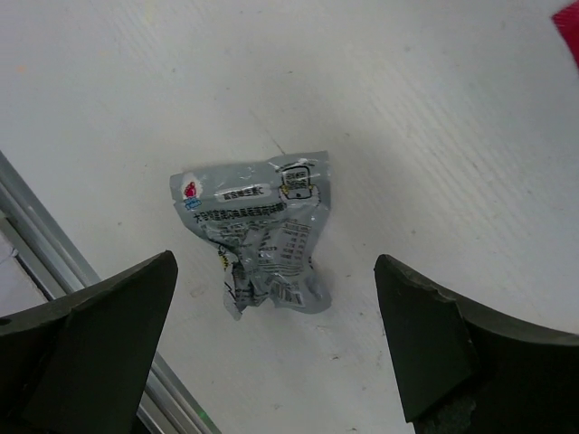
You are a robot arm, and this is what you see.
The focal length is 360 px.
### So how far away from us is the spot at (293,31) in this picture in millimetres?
182

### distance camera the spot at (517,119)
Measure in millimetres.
168

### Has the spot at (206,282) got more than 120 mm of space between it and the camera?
Yes

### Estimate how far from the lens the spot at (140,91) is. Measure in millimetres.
208

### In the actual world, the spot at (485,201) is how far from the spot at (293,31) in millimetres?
132

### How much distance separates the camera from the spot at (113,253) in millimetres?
236

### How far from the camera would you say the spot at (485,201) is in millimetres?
179

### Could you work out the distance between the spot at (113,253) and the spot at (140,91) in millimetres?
106

